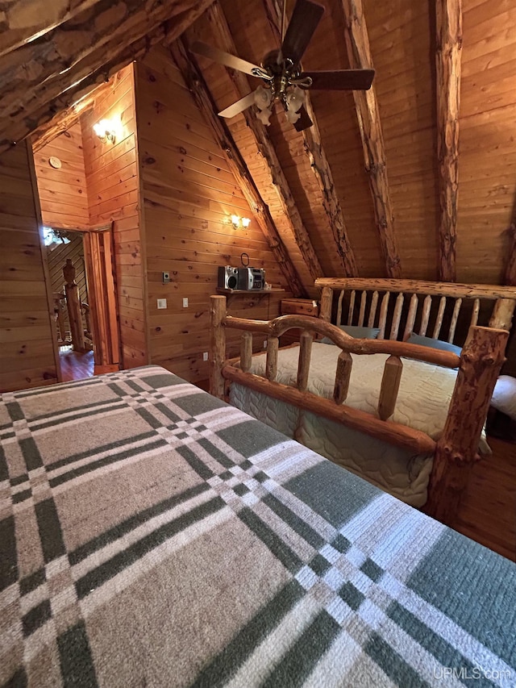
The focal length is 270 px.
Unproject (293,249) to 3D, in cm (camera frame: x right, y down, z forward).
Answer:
(53, -142, 413)

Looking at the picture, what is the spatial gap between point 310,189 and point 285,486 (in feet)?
10.8

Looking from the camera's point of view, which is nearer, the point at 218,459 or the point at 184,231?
the point at 218,459

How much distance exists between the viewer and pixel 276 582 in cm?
53

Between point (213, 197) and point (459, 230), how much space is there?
2.71 metres

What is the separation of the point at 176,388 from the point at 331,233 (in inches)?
118

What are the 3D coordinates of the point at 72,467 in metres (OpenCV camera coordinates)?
(-0.55, 0.36, 0.80)

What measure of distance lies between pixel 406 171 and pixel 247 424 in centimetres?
281

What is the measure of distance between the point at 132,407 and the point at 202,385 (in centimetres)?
244

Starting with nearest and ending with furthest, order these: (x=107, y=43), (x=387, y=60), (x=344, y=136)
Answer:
(x=107, y=43) → (x=387, y=60) → (x=344, y=136)

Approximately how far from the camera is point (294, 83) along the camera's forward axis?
1650 millimetres

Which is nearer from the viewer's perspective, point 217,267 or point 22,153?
point 22,153

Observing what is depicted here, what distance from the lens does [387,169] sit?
103 inches

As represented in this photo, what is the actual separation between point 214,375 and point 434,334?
8.34ft

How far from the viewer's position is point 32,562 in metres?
0.54

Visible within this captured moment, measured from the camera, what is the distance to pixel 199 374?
3564 millimetres

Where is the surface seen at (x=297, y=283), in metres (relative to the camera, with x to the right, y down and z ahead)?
(0.67, -1.04, 4.69)

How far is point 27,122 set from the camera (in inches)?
78.0

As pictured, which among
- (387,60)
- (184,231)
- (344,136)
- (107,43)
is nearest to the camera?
(107,43)

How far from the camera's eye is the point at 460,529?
1616 mm

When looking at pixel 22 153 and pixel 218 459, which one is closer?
pixel 218 459

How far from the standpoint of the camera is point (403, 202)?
277 centimetres

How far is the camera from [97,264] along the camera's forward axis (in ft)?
12.0
